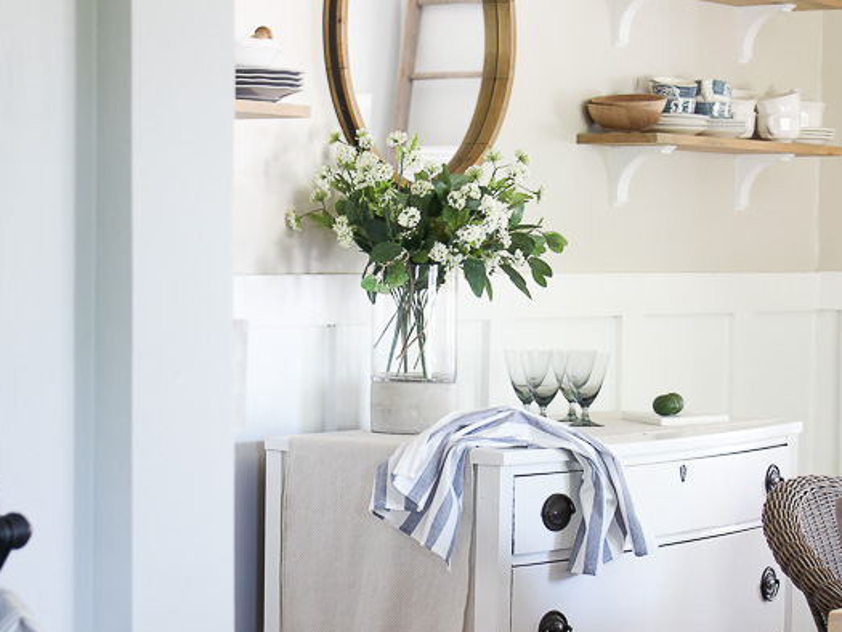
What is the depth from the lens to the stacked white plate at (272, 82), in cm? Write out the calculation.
Edge pixels: (234, 82), (302, 85)
True size across the line of sight ≈ 11.6 cm
Size in the image = √((302 − 234)² + (85 − 82)²) = 68 px
Focal length ≈ 1650 px
Depth = focal length × true size / size in the image = 1650 × 11.6 / 68 = 281.5 cm
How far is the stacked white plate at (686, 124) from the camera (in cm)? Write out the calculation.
Edge pixels: (658, 121), (708, 124)
True size across the line of sight ≈ 11.5 cm
Size in the image = √((708 − 658)² + (124 − 121)²) = 50 px
Depth = focal length × true size / size in the image = 1650 × 11.5 / 50 = 379.5 cm
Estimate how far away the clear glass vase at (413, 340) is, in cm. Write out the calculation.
Edge pixels: (421, 269), (415, 434)
True size across the line of sight ≈ 31.0 cm
Size in the image = √((421 − 415)² + (434 − 269)²) = 165 px
Depth = focal length × true size / size in the image = 1650 × 31.0 / 165 = 310.0 cm
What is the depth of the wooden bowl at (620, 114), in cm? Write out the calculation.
Edge pixels: (585, 108), (664, 108)
True size across the line of sight ≈ 17.7 cm
Size in the image = 664 − 585 = 79 px
Depth = focal length × true size / size in the image = 1650 × 17.7 / 79 = 369.7 cm
